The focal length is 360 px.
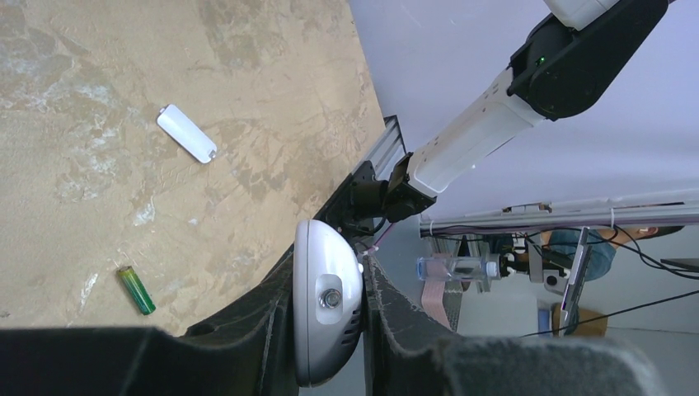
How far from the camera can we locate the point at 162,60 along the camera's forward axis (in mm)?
328

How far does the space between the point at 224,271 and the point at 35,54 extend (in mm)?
232

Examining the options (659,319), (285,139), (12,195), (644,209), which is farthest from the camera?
(659,319)

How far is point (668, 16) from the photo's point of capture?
581 mm

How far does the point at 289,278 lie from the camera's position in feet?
0.348

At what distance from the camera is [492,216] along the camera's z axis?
859 millimetres

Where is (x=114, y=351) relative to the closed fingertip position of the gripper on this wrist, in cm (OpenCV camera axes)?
(-1.4, -1.1, -11.7)

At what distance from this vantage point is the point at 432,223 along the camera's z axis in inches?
36.47

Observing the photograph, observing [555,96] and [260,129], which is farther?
[260,129]

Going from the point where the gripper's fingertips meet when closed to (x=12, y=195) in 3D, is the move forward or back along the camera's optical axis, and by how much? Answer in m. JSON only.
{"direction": "forward", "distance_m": 0.079}

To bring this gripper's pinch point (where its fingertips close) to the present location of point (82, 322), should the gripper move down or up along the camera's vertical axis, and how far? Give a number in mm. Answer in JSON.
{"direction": "down", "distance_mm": 64}

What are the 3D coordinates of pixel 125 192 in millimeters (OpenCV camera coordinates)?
(-189, -7, 289)

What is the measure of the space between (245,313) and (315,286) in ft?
0.071

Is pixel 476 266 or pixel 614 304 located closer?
pixel 476 266

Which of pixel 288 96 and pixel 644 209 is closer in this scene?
pixel 288 96

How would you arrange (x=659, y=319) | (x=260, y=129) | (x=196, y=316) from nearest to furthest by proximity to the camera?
(x=196, y=316) → (x=260, y=129) → (x=659, y=319)

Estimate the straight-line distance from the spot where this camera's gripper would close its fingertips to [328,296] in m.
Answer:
0.051

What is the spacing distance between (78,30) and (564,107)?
43.2 cm

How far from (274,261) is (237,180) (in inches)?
4.36

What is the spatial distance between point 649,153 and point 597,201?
13.4 centimetres

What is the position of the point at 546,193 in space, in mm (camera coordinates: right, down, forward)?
(446, -18, 817)

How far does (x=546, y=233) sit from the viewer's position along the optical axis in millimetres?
843

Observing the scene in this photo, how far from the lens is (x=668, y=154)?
702 millimetres

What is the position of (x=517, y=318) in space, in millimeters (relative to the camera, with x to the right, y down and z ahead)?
(1293, 937, 2803)

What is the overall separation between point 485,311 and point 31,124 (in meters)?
3.110

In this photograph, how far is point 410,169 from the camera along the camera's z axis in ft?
1.696

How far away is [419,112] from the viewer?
0.805m
